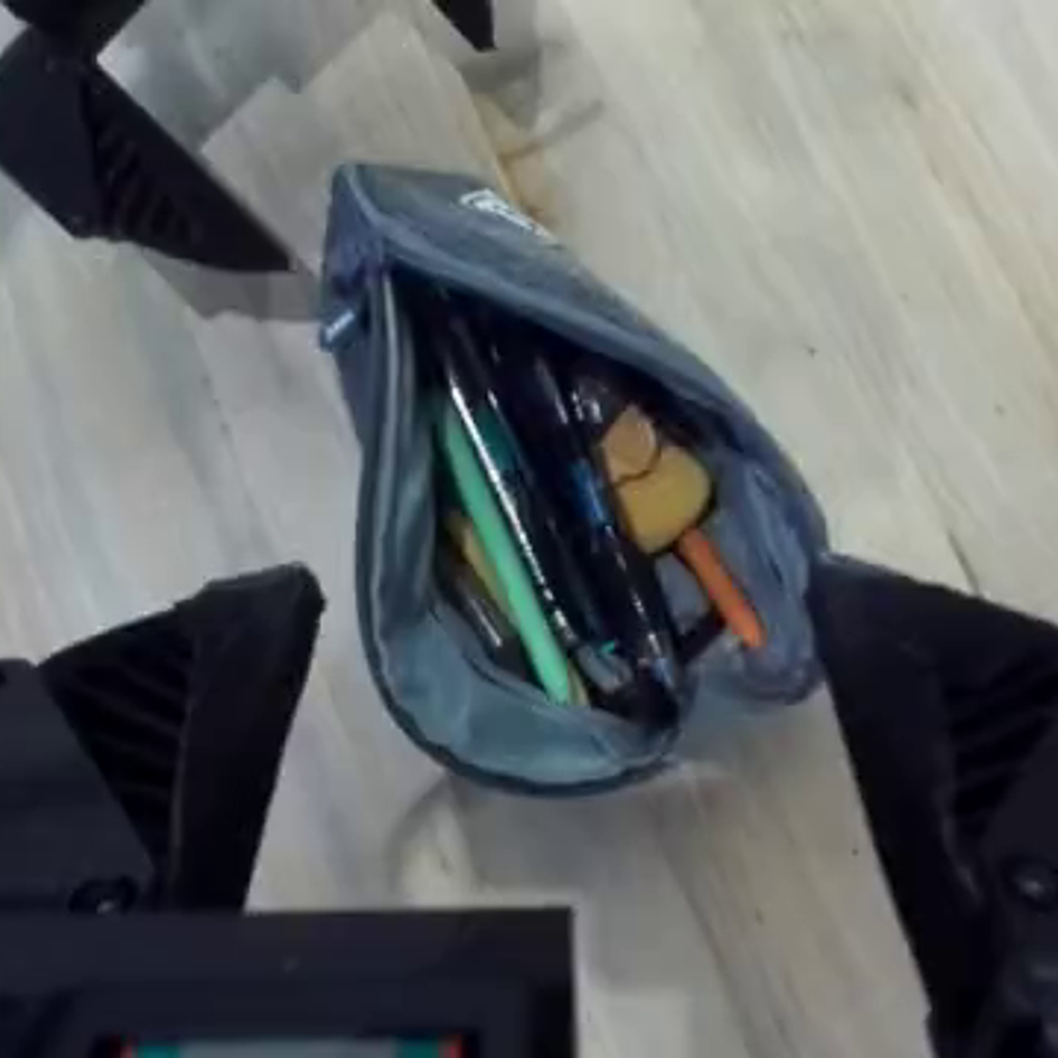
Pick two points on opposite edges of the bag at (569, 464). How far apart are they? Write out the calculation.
Real size ≈ 12.0 cm
Endpoints: (359, 493), (770, 438)
Apparent size = √((770 - 359)² + (493 - 438)²) = 415 px
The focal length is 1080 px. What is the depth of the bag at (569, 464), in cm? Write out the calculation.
Distance = focal length · real size / apparent size = 1080 · 12.0 / 415 = 31.2 cm
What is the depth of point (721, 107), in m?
0.404
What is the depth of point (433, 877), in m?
0.386
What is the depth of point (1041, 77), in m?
0.388
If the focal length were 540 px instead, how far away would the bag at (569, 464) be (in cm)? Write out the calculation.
Distance = focal length · real size / apparent size = 540 · 12.0 / 415 = 15.6 cm
